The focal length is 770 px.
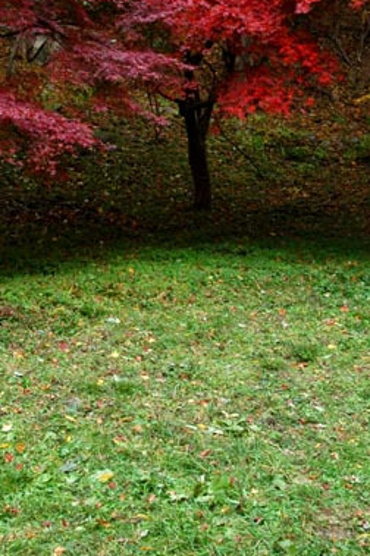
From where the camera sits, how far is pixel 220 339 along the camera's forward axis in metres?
6.41

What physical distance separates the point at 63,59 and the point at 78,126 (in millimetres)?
830

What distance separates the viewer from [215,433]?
4.72 metres

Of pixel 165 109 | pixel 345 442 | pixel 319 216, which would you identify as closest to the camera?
pixel 345 442

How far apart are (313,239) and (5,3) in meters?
4.80

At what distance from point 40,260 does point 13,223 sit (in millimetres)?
1689

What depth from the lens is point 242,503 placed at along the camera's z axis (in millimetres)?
3974

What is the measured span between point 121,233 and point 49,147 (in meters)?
2.85

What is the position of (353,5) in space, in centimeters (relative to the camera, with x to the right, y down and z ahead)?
(192, -311, 858)

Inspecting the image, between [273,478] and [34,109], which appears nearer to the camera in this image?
[273,478]

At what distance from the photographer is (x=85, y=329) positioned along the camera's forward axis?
21.3 ft

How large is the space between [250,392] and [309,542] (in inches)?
69.0

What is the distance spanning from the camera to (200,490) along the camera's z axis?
4.06 meters

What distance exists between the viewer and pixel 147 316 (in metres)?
6.85

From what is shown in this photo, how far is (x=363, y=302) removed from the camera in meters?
7.52

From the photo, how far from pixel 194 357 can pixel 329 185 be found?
753cm

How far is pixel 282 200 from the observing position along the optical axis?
1189 centimetres

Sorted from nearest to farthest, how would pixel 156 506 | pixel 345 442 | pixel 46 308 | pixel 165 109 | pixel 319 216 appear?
1. pixel 156 506
2. pixel 345 442
3. pixel 46 308
4. pixel 319 216
5. pixel 165 109

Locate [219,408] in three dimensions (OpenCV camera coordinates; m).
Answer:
(0.22, 0.83, 5.08)

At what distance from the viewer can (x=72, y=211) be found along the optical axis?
1070cm

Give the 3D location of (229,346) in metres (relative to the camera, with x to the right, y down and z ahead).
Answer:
(0.35, 0.54, 6.26)

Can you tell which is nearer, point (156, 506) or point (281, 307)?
point (156, 506)

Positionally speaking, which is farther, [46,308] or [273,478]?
[46,308]
